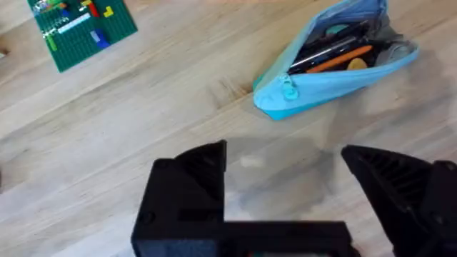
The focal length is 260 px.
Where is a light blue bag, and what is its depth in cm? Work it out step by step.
Pixel: (288, 93)
Edges: (253, 101), (389, 24)
Span in the image = √((389 - 253)² + (101 - 24)²) = 156 px
Actual span ≈ 22.8 cm
Distance from the camera = focal length × actual span / span in the image = 260 × 22.8 / 156 = 38.0 cm
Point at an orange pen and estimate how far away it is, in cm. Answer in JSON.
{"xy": [343, 58], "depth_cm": 39.3}
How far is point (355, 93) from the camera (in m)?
0.427
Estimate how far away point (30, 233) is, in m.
0.447
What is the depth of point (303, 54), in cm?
40.0
